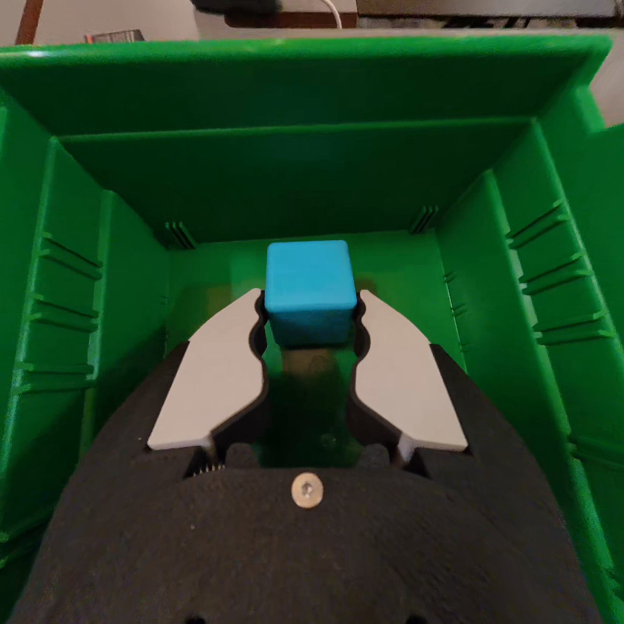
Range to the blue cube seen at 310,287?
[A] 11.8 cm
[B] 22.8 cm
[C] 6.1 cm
[A]
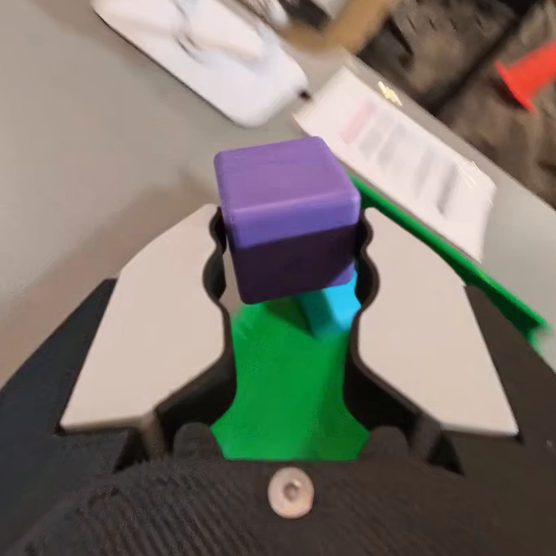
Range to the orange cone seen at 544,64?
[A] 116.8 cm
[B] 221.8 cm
[B]
